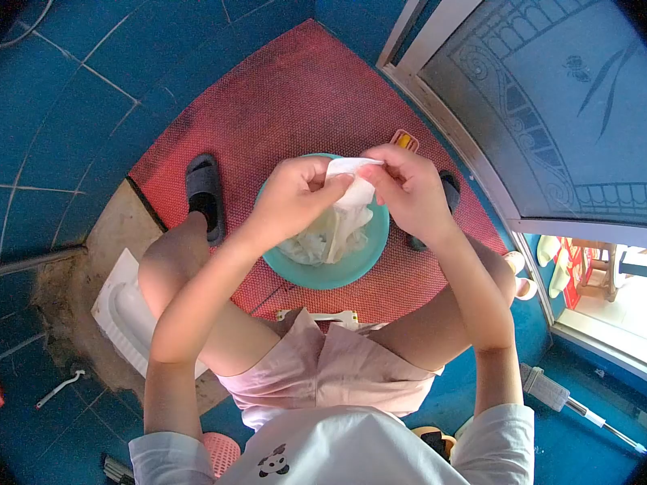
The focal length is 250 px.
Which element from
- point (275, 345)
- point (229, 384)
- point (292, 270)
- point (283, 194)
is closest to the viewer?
point (283, 194)

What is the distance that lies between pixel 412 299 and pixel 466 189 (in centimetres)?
41.4

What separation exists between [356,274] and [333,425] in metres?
0.433

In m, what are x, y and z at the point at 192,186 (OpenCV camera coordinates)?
(-0.386, -0.168, 0.650)

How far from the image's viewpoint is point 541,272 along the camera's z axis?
75.2cm

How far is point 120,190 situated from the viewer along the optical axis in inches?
24.10

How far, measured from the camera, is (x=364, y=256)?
0.624m

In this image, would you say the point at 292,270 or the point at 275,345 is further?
the point at 292,270

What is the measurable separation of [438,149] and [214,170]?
0.704 m

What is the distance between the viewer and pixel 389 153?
0.694 ft

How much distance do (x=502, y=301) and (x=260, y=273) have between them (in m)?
0.628

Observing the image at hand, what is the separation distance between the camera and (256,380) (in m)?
0.370

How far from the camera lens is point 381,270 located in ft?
2.494

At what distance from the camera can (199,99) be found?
0.621 meters

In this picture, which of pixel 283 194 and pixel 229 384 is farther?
pixel 229 384

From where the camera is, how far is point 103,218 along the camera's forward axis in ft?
1.966

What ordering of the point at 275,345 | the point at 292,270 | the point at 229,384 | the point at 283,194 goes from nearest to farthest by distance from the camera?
the point at 283,194 → the point at 229,384 → the point at 275,345 → the point at 292,270

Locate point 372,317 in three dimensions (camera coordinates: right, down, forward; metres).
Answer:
(0.159, 0.244, 0.777)

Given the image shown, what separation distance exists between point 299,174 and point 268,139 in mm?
550

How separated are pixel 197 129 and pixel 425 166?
2.347ft

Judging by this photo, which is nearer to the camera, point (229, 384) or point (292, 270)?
point (229, 384)

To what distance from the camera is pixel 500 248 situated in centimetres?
75.7

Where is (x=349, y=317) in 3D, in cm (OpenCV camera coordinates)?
(7.8, 22.1, 70.8)
